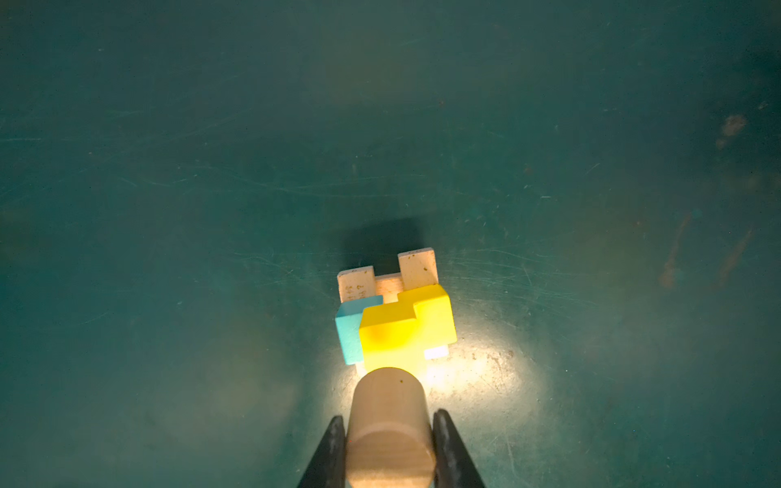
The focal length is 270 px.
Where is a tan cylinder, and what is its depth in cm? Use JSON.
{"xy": [387, 393], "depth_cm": 9.0}
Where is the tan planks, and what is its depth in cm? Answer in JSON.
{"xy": [415, 267], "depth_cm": 19.1}
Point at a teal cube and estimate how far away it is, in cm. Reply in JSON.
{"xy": [348, 334], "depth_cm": 16.7}
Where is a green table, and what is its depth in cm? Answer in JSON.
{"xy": [169, 212], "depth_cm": 21.0}
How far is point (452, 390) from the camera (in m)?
0.24
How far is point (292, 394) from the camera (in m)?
0.24
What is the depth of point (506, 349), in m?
0.23
